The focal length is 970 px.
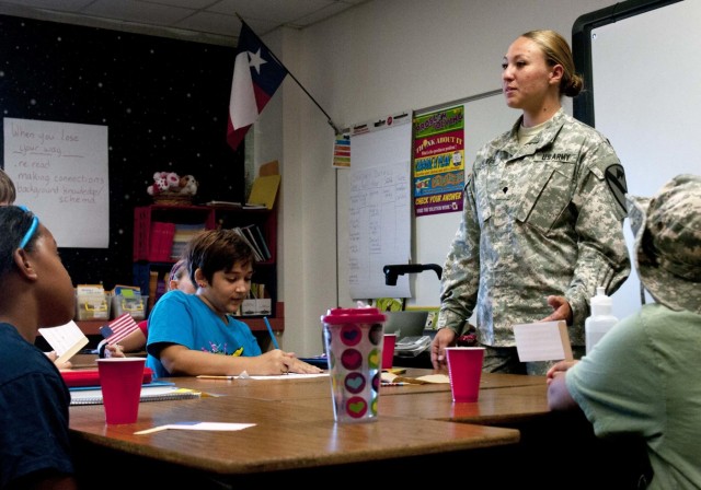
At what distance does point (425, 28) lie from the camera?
196 inches

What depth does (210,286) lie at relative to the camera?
2898mm

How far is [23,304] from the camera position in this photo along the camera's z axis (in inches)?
63.3

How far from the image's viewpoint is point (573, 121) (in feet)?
8.48

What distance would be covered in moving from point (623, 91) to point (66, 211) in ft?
10.5

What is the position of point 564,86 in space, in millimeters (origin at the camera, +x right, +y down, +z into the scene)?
(589, -435, 2670)

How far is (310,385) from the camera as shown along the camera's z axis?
2.24m

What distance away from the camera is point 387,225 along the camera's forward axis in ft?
16.9

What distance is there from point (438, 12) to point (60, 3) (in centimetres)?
207

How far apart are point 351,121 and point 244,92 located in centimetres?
62

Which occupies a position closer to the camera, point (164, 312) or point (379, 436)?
point (379, 436)

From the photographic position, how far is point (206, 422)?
1.48 m

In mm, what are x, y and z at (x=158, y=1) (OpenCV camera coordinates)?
(-1049, -1330, 5297)

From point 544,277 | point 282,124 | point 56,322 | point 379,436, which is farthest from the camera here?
point 282,124

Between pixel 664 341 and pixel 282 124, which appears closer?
pixel 664 341

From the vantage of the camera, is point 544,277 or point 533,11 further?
point 533,11

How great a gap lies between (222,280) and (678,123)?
169cm

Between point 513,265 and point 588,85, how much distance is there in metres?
1.47

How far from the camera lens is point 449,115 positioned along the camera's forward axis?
15.7 feet

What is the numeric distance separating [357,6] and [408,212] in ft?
4.22

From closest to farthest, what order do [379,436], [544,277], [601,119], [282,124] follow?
[379,436] → [544,277] → [601,119] → [282,124]

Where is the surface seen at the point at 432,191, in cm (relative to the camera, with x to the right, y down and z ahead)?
(41, -27, 488)

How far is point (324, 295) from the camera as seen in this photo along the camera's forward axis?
18.6 ft
